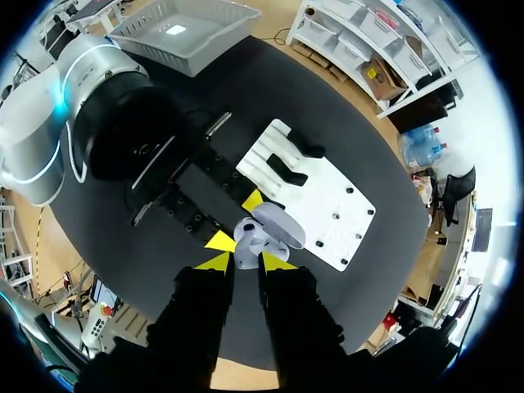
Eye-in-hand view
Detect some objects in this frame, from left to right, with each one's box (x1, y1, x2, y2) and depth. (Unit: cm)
- white plastic board: [237, 120, 376, 272], 29.0 cm
- cardboard box: [292, 43, 314, 58], 116.1 cm
- cardboard box: [309, 52, 330, 69], 116.3 cm
- cardboard box: [329, 65, 348, 82], 117.8 cm

